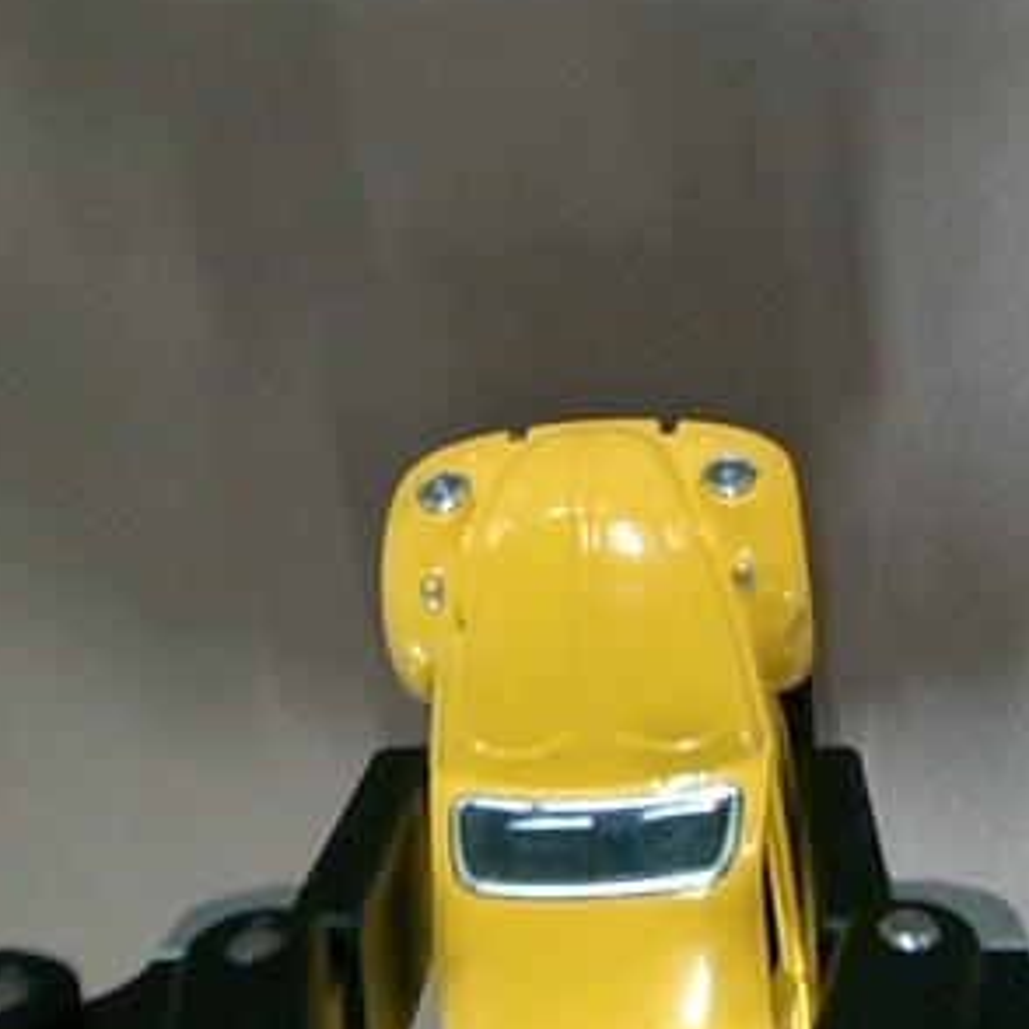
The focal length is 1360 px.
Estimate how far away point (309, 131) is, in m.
0.156
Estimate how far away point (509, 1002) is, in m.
0.124
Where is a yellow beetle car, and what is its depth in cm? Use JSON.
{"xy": [596, 582], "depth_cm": 13.1}
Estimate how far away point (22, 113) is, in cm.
15.9
